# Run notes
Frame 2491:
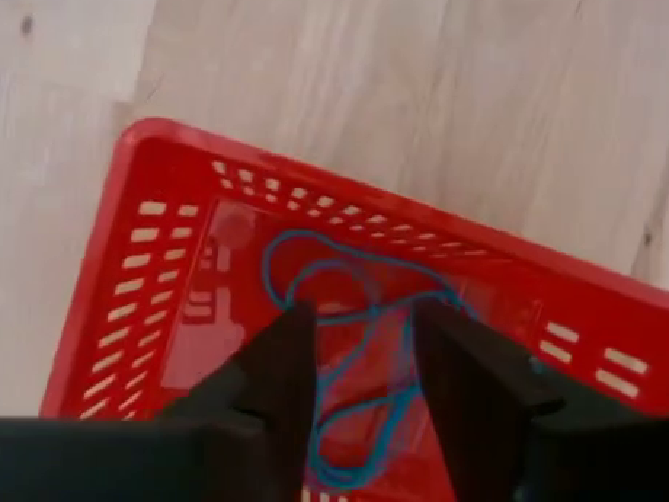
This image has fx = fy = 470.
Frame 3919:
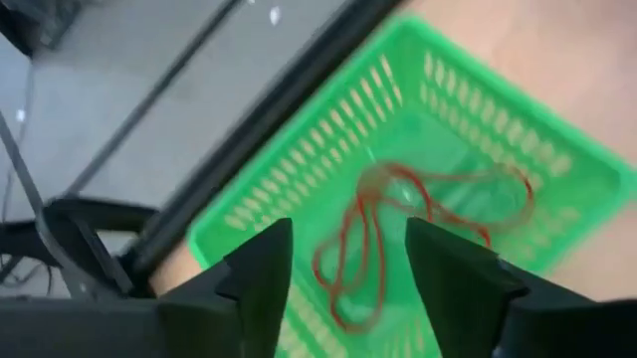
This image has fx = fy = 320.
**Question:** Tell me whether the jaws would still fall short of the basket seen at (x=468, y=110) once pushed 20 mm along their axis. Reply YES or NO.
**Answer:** YES

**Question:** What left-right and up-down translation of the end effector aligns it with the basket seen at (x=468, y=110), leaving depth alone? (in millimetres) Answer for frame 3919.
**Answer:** right by 57 mm, then up by 36 mm

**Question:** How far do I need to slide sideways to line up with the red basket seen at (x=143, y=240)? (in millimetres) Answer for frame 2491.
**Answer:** left by 55 mm

